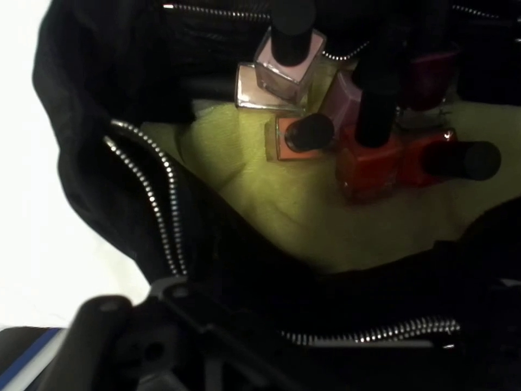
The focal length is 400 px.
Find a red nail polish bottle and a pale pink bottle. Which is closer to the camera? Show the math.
Red nail polish bottle: pixel (442, 158), depth ≈ 19.0 cm
Pale pink bottle: pixel (292, 45), depth ≈ 16.2 cm
Compare the depths: 16.2 < 19.0
Answer: pale pink bottle
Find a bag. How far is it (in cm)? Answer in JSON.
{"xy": [121, 48], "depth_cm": 17.1}
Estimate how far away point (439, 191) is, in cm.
23.0
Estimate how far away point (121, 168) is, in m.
0.165
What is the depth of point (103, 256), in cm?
37.1
